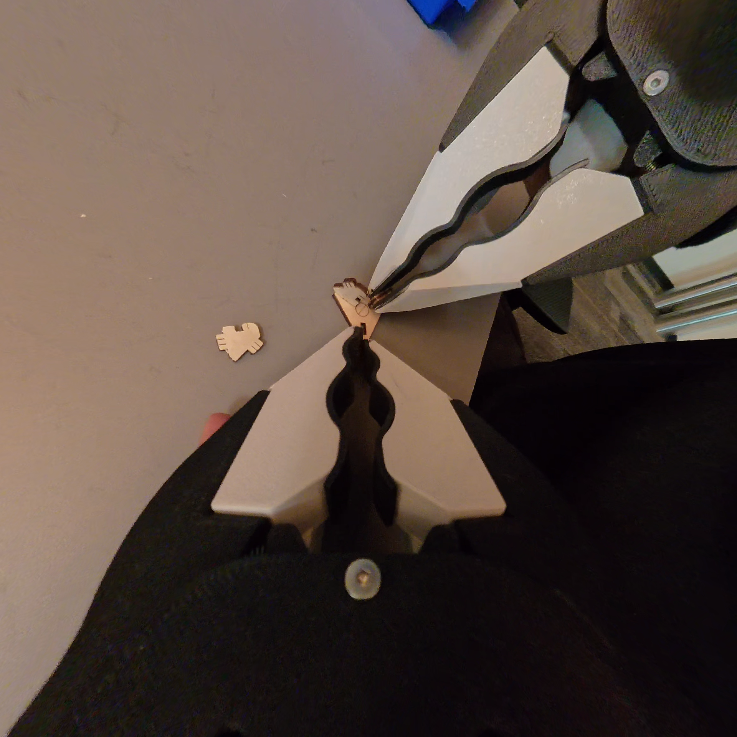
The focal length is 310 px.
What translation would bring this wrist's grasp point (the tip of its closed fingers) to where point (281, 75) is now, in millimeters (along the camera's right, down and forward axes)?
(-47, -142, 13)

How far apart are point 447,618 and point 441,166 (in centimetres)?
13.6

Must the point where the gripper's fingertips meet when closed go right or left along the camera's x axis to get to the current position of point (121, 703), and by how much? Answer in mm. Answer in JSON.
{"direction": "left", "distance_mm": 31}

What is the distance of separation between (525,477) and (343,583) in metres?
0.047

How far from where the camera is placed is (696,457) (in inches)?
6.05

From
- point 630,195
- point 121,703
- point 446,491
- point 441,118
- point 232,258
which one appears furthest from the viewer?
point 441,118

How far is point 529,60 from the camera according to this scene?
0.329 feet

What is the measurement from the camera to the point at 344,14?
20.2 centimetres

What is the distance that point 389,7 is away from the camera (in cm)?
23.0

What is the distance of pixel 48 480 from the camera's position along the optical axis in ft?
0.298

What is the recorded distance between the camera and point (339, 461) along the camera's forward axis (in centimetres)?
7.4

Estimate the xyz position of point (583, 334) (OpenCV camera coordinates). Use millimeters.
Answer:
(1219, -190, 1752)

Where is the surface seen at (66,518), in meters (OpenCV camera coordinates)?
(-0.089, 0.044, 0.091)

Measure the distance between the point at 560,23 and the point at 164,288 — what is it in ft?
0.517

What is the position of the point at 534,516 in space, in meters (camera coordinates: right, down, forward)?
(0.034, 0.030, 0.063)

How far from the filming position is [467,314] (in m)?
0.202

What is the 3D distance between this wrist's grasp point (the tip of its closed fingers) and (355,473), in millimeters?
63

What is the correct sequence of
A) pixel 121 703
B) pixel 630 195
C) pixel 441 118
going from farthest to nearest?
pixel 441 118, pixel 630 195, pixel 121 703

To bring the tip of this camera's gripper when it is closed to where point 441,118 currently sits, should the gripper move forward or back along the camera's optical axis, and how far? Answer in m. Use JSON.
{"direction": "forward", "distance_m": 0.081}

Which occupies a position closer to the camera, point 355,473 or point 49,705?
point 49,705

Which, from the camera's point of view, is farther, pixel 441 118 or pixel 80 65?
pixel 441 118

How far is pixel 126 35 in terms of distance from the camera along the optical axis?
0.129 metres

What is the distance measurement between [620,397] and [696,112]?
156 millimetres

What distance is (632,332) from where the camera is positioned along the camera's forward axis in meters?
2.109

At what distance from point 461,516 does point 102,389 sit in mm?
116

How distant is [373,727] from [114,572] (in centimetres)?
4.9

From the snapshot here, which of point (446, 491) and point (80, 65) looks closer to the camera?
point (446, 491)
